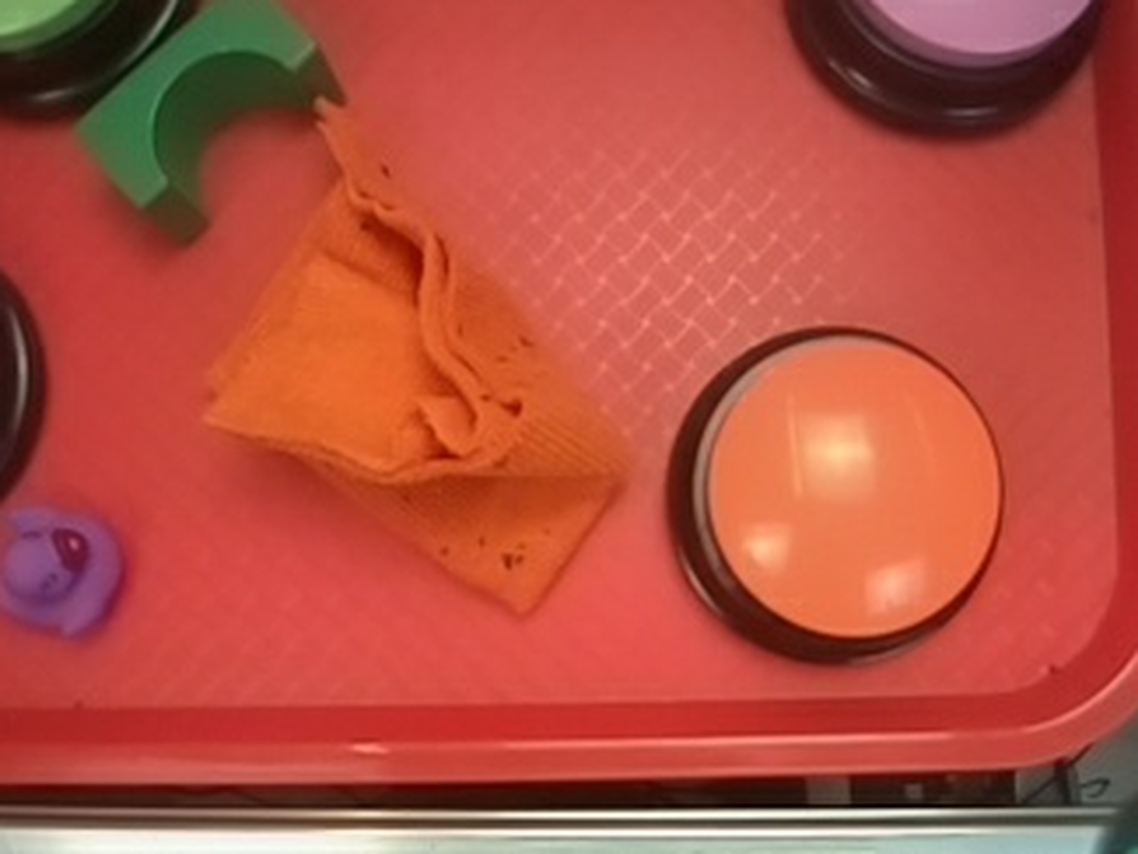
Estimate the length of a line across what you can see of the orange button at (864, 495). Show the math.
Actual size ~ 7.0 cm
Edge pixels: (698, 495), (999, 495)
Apparent size = 999 - 698 = 301 px
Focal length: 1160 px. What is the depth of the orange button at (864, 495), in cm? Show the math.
Depth = focal length * actual size / apparent size = 1160 * 7.0 / 301 = 27.0 cm
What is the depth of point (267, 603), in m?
0.288
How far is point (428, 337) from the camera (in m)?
0.245
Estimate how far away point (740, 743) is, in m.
0.283
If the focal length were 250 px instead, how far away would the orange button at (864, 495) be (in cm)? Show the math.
Depth = focal length * actual size / apparent size = 250 * 7.0 / 301 = 5.8 cm
